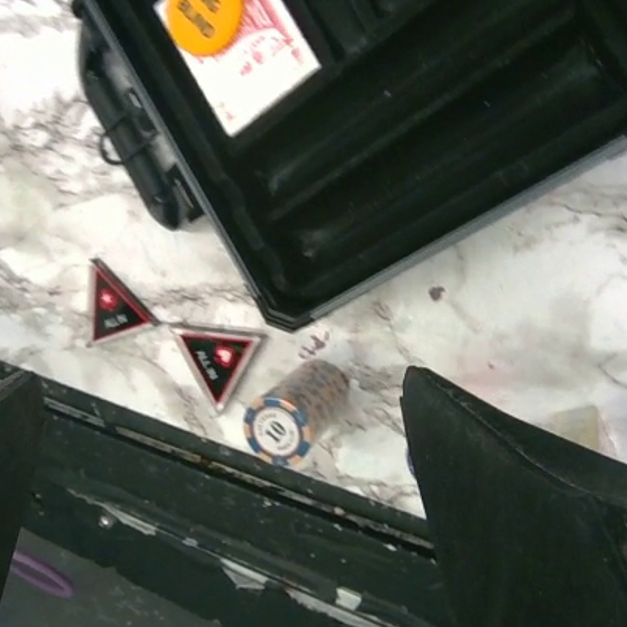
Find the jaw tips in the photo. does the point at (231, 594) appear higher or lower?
Lower.

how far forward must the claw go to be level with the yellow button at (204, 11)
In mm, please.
About 262mm.

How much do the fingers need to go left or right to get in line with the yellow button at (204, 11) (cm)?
Left 1.6cm.

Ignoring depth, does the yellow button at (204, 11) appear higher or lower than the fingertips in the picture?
Higher.

